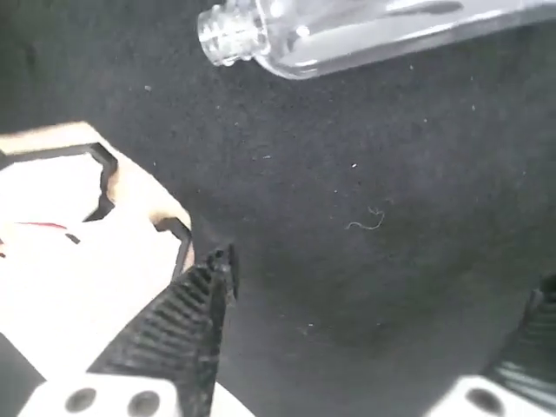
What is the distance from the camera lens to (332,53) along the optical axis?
152 millimetres

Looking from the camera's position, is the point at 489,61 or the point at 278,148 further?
the point at 278,148

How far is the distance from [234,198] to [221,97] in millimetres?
49

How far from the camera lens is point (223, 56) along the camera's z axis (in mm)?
154

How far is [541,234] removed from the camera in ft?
0.577

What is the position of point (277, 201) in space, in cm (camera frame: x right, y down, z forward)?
(0.2, -0.1, 18.9)

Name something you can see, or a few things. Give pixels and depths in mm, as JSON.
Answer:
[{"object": "wooden base plate", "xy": [77, 200], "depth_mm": 201}, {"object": "uncapped bottle", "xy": [365, 36], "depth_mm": 148}]

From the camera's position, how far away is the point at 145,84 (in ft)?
0.562

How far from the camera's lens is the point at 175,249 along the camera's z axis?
0.207 metres

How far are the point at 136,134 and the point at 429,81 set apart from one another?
0.128 m

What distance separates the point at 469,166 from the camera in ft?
0.547

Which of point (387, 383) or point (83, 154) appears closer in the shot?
point (83, 154)

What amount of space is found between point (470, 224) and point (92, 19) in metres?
0.184

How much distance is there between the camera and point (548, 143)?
0.519 ft

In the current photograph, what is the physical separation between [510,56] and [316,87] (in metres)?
0.072

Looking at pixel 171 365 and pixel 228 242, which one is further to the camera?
pixel 228 242

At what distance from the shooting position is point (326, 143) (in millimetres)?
172

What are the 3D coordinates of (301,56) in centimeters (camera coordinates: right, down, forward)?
(1.1, -5.7, 15.4)
